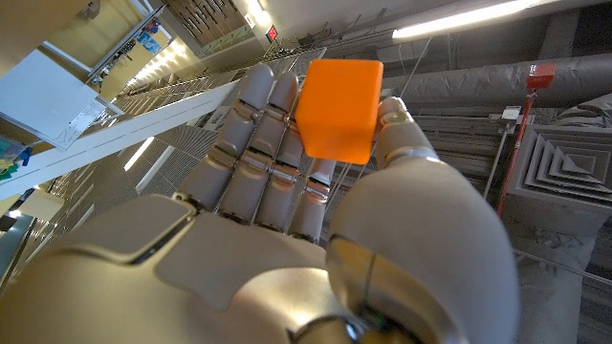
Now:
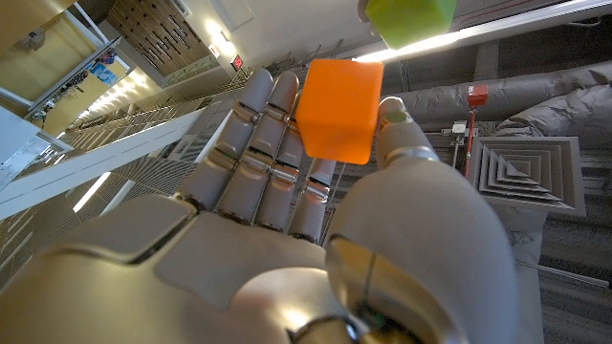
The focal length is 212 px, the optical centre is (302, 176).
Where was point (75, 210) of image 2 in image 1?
[125, 169]
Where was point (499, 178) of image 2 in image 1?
[552, 172]
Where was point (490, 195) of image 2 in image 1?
[538, 191]
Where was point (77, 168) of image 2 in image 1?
[127, 131]
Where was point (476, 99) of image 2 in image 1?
[538, 81]
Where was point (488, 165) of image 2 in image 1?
[540, 158]
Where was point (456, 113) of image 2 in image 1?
[510, 96]
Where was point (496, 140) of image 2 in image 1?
[556, 130]
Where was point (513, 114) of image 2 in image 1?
[585, 100]
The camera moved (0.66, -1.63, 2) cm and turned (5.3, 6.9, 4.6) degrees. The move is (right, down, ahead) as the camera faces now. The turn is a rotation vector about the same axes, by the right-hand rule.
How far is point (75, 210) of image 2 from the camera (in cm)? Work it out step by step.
Match in image 1: (125, 169)
Lens distortion: small
Corrected for the turn = (125, 169) rotated by (-5.3, -6.9, -4.6) degrees = (76, 206)
Parallax in y = 206 - 210 = -4 px, too small to triangulate
Estimated depth: about 535.2 cm
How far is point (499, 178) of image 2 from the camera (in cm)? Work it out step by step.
Match in image 1: (552, 172)
Lens distortion: small
Corrected for the turn = (552, 172) rotated by (-5.3, -6.9, -4.6) degrees = (498, 174)
Parallax in y = 174 - 178 = -4 px, too small to triangulate
Estimated depth: about 126.7 cm
